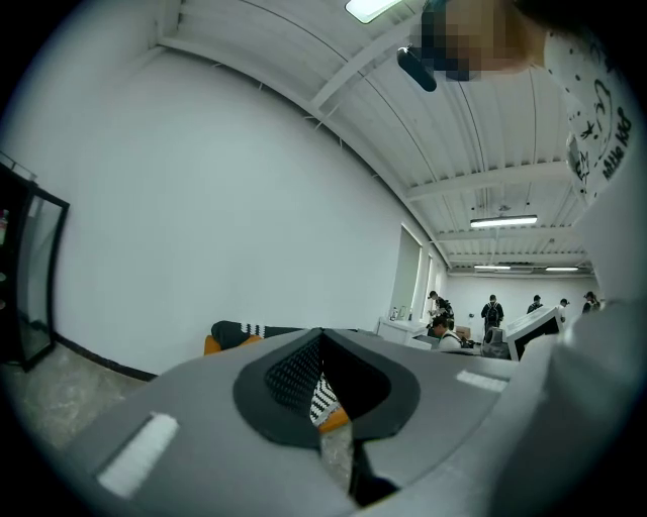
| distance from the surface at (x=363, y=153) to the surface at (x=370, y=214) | 2.5 ft |
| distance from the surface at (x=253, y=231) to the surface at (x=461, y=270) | 21.6 ft |
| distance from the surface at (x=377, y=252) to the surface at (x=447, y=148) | 5.2 ft |
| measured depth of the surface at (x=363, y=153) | 5.2 ft |
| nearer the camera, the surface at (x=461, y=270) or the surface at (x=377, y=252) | the surface at (x=377, y=252) |
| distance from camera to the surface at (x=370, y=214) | 6.2 ft |
